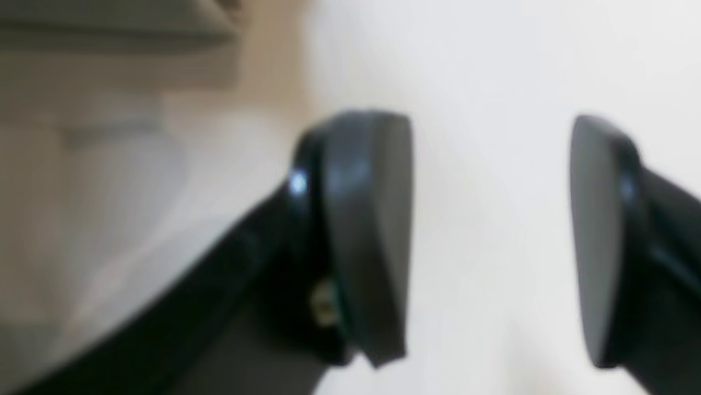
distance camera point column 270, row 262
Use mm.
85 millimeters from the camera.

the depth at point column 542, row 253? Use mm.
Close to 205 millimeters.

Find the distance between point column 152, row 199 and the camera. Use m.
Approximately 0.219 meters.

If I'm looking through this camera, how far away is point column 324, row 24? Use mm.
Roughly 204 millimeters from the viewpoint.

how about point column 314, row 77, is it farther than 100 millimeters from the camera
yes

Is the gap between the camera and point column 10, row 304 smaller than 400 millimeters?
yes

